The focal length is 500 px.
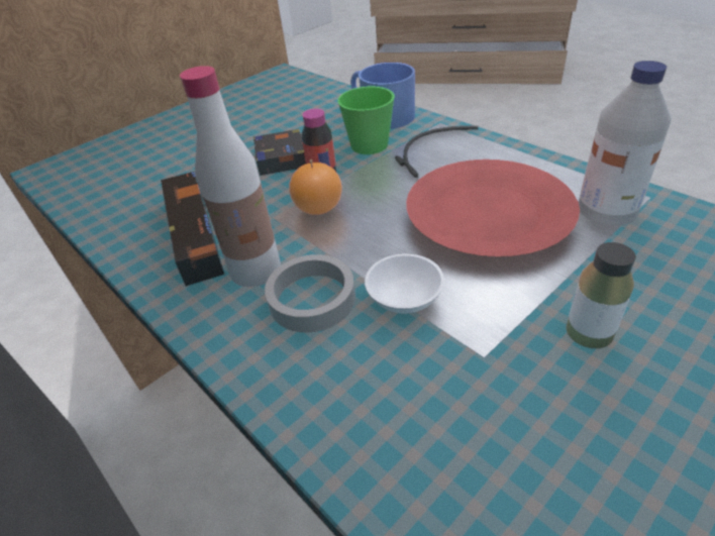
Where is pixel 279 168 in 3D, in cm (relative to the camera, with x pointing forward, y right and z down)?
(74.9, -11.7, -14.9)

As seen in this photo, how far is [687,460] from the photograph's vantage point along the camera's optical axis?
382mm

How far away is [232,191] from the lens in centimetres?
48.7

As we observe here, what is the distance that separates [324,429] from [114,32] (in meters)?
0.772

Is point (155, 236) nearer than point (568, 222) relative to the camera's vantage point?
No

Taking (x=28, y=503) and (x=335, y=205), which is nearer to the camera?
(x=28, y=503)

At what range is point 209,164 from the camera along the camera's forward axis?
1.551 ft

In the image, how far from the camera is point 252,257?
544 mm

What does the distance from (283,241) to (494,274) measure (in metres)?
0.257

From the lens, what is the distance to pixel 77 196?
75.2 cm

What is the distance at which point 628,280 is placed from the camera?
420 mm

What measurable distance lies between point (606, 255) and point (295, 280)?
0.317 m

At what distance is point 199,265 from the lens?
56.9 centimetres

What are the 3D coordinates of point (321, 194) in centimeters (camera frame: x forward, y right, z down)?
(62.3, -4.5, -9.1)

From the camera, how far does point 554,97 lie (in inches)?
87.25

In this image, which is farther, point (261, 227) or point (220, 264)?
point (220, 264)

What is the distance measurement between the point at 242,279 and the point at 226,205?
0.100 m
